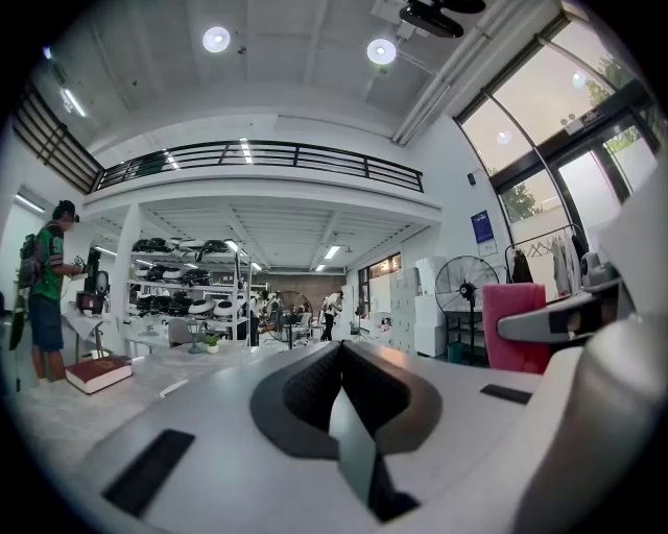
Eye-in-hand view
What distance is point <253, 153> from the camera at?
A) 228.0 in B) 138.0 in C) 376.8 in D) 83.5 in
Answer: D)
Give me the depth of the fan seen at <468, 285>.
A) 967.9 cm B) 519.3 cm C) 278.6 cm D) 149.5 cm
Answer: D)
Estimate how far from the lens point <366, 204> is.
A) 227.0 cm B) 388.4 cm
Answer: A)
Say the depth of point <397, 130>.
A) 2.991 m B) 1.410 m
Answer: A)
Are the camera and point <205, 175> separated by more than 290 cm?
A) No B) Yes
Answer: A)
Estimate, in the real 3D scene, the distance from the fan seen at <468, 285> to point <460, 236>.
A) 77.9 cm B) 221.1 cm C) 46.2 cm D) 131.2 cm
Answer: D)
